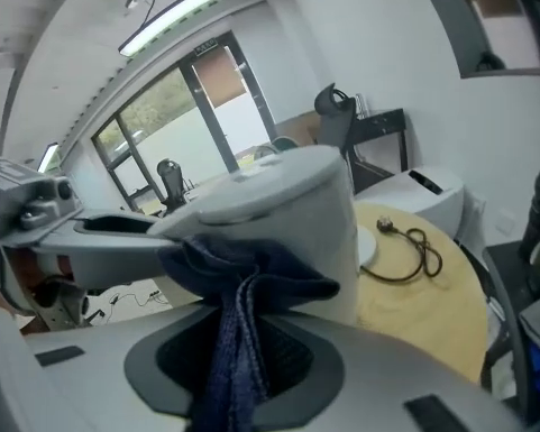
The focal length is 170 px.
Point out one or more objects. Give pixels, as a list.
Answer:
- dark blue cloth (231, 348)

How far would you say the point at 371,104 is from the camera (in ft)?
3.964

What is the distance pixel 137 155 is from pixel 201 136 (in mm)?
1392

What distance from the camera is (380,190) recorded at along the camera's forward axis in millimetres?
921

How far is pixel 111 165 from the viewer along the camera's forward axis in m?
2.492

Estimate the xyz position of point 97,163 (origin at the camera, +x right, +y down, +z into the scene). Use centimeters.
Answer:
(-350.5, -111.8, 227.1)

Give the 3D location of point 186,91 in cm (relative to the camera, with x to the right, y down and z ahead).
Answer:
(-121.9, -197.7, 205.3)

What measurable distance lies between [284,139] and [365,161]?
42.47 inches

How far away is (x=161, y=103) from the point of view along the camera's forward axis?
210.4cm

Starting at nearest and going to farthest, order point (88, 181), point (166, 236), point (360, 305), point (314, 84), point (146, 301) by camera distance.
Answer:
point (166, 236) < point (360, 305) < point (146, 301) < point (314, 84) < point (88, 181)

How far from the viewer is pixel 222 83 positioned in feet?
6.722

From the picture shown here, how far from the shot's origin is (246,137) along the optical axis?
97.93 inches

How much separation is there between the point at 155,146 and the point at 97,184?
163.5 centimetres

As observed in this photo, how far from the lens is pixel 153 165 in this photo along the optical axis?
2.623 m

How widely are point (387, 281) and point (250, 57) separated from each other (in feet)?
8.786

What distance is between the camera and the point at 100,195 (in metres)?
2.460

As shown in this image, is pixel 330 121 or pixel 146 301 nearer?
pixel 330 121

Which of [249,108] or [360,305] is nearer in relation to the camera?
[360,305]
